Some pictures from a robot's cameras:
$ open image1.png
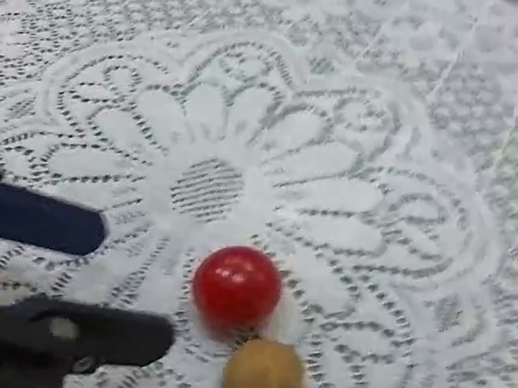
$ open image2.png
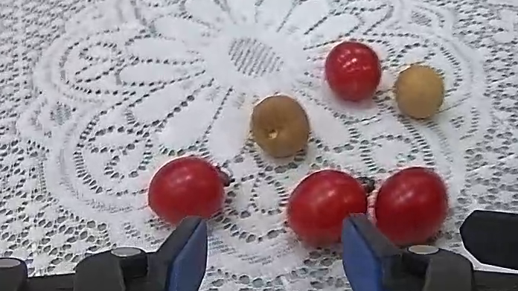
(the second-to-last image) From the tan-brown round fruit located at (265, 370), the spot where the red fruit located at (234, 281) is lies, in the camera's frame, 0.4 inches left, 1.1 inches up and 0.6 inches forward.
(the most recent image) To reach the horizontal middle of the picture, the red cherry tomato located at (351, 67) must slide left.
